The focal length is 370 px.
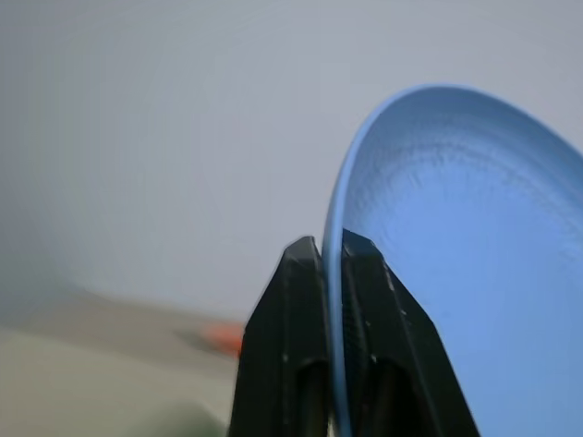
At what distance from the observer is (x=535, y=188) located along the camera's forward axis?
0.594 feet

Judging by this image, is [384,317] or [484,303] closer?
[384,317]

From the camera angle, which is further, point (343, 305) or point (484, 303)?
point (484, 303)

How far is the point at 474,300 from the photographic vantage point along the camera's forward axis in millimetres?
137

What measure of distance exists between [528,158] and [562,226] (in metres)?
0.039

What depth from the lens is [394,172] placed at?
0.135 meters

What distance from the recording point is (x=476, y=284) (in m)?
0.141

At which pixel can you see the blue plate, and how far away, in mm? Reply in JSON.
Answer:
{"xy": [447, 262], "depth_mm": 138}

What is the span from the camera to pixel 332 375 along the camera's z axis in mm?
68

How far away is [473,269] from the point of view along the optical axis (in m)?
0.144

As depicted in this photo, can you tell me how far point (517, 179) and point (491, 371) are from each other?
0.322 feet

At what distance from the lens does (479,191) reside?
162 millimetres

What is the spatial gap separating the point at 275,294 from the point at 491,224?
0.431ft

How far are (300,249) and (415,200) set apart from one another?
0.253ft

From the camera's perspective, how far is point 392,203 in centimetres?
13.1

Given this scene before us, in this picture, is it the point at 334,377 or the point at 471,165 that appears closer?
the point at 334,377

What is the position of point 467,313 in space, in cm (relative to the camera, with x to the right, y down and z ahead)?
(6.4, 3.4, 13.2)

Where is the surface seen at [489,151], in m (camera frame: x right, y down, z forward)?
(0.091, -0.031, 0.168)
